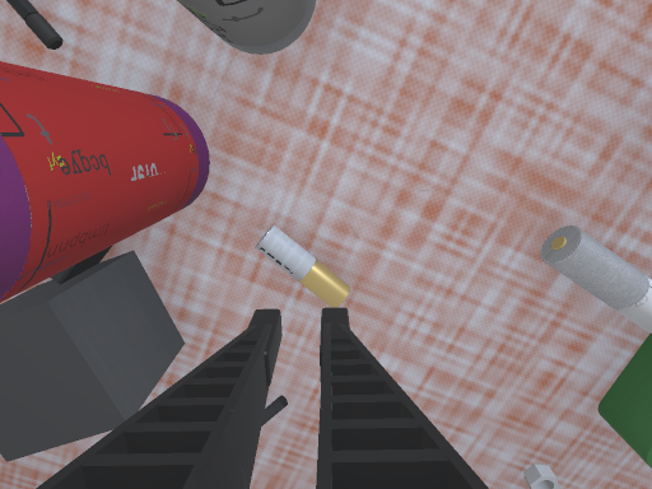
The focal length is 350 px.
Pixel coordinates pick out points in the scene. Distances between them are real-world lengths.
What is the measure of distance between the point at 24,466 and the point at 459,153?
321 millimetres

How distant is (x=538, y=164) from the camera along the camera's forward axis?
0.166 m

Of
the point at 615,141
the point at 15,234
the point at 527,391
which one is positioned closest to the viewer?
the point at 15,234

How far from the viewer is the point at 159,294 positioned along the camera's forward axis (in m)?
0.189

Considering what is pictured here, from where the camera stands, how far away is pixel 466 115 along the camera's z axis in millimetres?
160

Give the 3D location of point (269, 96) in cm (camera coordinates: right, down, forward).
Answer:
(-2.5, -6.7, 15.9)

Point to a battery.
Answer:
(303, 266)

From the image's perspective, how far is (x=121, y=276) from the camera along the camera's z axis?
0.546 ft

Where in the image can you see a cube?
(80, 355)

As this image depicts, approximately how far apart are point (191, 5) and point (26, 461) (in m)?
0.286

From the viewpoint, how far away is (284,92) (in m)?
0.158

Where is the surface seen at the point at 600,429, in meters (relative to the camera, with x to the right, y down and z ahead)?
(0.165, 0.111, 0.212)

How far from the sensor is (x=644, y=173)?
16.7 cm

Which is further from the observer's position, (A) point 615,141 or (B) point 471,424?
(B) point 471,424

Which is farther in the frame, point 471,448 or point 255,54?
point 471,448

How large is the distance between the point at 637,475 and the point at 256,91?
0.319m

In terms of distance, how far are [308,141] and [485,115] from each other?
8.1cm

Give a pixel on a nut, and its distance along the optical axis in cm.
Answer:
(540, 474), 21.3 cm

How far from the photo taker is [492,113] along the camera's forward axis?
0.160 meters

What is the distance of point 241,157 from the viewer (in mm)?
167
